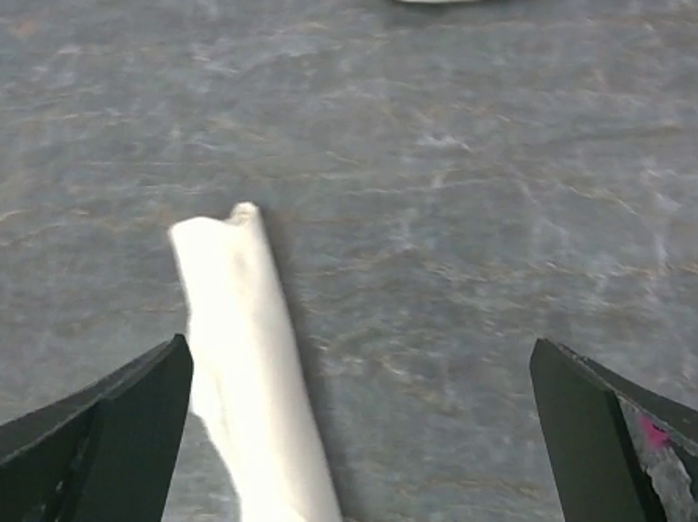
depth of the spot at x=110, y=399 10.6 centimetres
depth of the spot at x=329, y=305 37.3 centimetres
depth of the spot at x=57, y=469 8.7 centimetres
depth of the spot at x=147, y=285 40.7 centimetres
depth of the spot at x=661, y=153 35.7 centimetres
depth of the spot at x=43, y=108 48.1 centimetres
